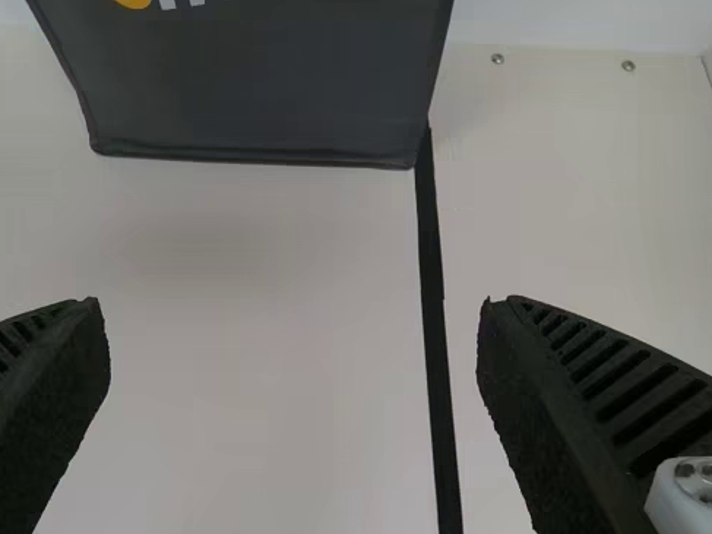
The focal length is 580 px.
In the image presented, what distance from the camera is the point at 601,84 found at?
1.982 feet

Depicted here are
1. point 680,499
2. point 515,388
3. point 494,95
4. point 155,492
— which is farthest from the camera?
point 494,95

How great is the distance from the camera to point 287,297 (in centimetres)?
46.3

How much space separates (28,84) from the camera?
1.763 ft

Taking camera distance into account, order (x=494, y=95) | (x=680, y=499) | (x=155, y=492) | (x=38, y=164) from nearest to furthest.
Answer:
(x=680, y=499) < (x=155, y=492) < (x=38, y=164) < (x=494, y=95)

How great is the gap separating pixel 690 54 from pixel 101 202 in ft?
2.05

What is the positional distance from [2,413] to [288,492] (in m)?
0.32

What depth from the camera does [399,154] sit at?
1.683 ft

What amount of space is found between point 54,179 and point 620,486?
1.685 ft

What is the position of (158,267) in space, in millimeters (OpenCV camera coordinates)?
(-161, 0, 463)

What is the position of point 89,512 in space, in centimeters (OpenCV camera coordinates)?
(-18.2, 16.8, 37.9)

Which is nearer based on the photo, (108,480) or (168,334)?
(108,480)

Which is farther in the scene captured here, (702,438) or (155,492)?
(155,492)

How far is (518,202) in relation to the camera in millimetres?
527

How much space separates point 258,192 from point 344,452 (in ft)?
0.77

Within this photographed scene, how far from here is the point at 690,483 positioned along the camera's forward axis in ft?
0.29

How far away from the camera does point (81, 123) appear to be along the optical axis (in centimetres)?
52.0

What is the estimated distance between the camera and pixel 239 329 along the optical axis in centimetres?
44.7

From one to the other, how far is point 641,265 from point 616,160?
113mm

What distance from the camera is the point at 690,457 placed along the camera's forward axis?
9.7 centimetres

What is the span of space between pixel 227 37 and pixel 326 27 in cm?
7.0

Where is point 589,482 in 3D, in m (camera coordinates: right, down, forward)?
(0.041, 0.038, 0.101)

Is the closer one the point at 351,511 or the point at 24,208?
the point at 351,511
